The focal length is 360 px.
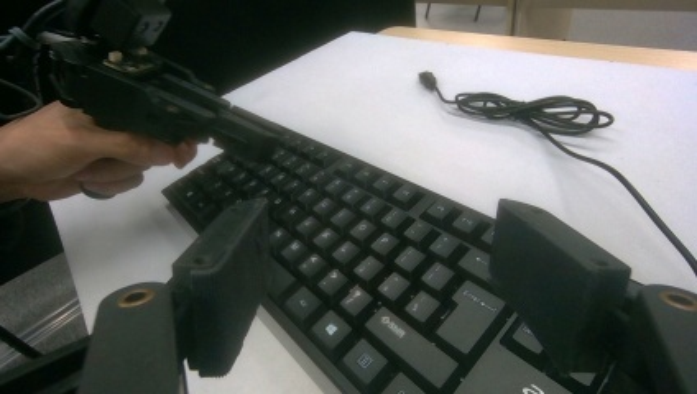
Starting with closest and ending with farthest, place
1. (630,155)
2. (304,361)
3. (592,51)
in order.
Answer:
(304,361) < (630,155) < (592,51)

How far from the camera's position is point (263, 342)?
205 mm

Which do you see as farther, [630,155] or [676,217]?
[630,155]

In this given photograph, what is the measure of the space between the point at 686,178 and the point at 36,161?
0.416 m

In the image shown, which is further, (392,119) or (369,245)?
(392,119)

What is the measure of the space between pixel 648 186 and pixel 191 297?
0.281m

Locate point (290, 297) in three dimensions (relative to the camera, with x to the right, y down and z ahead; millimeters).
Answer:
(-32, 57, 203)

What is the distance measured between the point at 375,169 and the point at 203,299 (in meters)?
0.209

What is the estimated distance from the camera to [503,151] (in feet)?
0.944

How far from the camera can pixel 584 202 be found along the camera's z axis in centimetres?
23.2

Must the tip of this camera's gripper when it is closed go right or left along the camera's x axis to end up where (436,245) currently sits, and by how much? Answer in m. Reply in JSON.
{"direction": "right", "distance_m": 0.041}

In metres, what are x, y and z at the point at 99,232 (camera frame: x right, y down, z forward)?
(-0.220, 0.030, 0.314)

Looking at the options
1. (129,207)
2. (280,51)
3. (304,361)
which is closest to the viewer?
(304,361)

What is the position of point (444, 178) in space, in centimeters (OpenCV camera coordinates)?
(7.6, -1.6, 27.8)

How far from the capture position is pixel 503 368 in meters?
0.152

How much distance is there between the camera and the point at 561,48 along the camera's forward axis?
1.401 feet

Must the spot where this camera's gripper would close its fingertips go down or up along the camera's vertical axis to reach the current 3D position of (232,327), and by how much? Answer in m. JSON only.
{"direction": "down", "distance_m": 0.019}

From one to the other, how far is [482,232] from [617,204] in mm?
99

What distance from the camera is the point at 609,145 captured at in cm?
26.8

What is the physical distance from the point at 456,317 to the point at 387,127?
222mm

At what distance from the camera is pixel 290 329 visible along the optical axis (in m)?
0.190

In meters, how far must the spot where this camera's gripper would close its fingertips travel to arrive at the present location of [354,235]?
0.109

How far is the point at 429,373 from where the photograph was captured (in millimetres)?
153

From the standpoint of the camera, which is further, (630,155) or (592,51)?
(592,51)

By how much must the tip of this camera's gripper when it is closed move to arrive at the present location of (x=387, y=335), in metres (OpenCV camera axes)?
(0.010, 0.057, 0.057)

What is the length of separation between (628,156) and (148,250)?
37.0cm

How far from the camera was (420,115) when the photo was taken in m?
0.354
